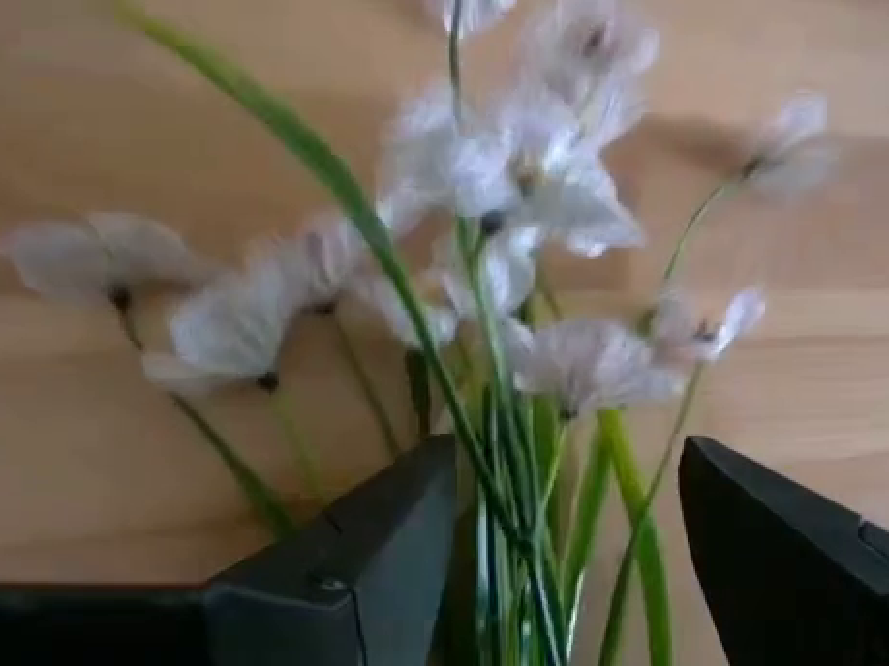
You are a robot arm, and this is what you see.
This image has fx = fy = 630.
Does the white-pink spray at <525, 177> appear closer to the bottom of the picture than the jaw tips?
no
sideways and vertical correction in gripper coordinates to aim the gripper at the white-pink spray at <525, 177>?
0.3 centimeters left and 4.5 centimeters up
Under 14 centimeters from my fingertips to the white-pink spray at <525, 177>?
yes
